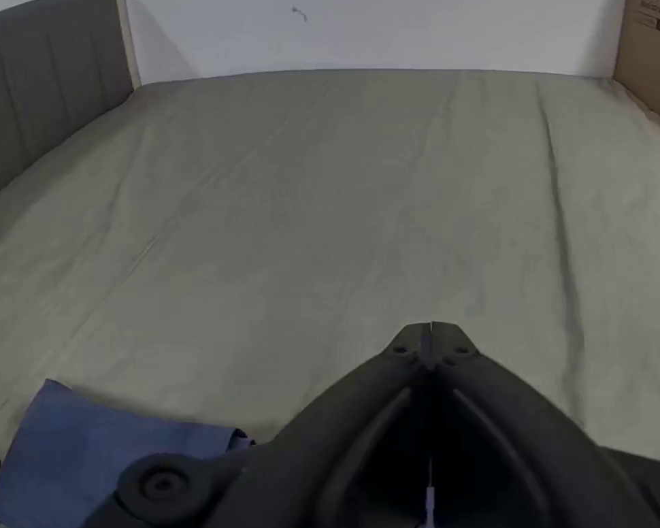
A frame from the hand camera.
Query: What is the true 3D distance from pixel (316,283) to pixel (339,372) in millimetres?
Result: Approximately 106 mm
Query: 200 mm: is pixel (316,283) farther than that from the camera?
Result: Yes
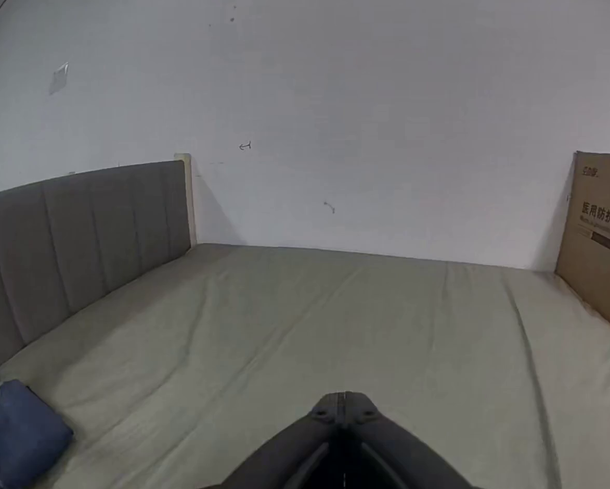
Query: What is the true 3D distance from pixel (132,345) to pixel (363,459) in millimetres?
Result: Approximately 604 mm
Query: 2100 mm: is pixel (435,175) farther than that from the camera?
Result: No
